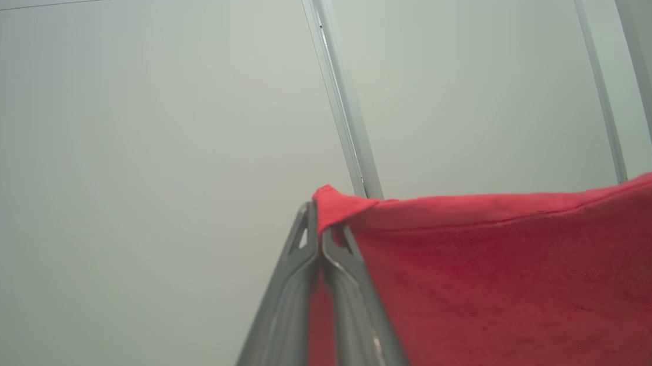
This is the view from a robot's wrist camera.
In this image, the depth of the spot at pixel (16, 302) is roughly 44.1cm.
The z-distance from the camera to the spot at pixel (149, 206) is 53.0cm.
From the lens, the spot at pixel (120, 243) is about 50.8cm away.
Looking through the camera, the spot at pixel (113, 8) is about 52.4cm away.
